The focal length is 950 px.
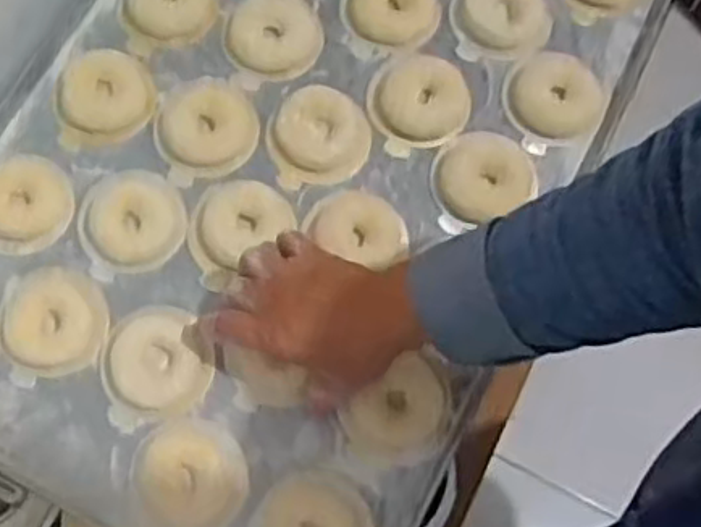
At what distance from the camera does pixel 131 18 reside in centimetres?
71.6

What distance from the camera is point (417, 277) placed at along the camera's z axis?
0.53 meters

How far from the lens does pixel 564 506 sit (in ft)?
4.21

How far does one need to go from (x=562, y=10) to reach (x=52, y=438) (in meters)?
0.50

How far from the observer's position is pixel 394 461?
640 millimetres

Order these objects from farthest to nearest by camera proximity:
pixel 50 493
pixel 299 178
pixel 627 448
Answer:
pixel 627 448 > pixel 299 178 > pixel 50 493

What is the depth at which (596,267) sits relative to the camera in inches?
18.64

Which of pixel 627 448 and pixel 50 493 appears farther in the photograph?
pixel 627 448

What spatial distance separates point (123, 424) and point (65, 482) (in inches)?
2.07

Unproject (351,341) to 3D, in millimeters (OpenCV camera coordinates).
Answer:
(0, 47, 579)

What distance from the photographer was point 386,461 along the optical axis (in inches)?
25.18

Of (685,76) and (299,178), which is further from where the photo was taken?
(685,76)

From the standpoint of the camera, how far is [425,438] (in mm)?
643

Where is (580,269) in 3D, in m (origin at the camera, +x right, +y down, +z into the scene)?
(0.112, 0.002, 0.479)

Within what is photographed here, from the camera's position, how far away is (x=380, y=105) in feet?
2.33

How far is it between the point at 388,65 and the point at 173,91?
0.16 meters

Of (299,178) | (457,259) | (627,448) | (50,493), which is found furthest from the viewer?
(627,448)

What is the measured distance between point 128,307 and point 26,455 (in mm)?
118

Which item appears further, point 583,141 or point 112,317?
point 583,141

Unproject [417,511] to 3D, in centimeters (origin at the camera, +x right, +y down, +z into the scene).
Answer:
(4.3, 16.1, 63.6)

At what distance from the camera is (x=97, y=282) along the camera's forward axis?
66.1 centimetres

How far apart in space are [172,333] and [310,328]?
0.402 ft

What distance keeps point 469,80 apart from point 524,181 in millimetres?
93
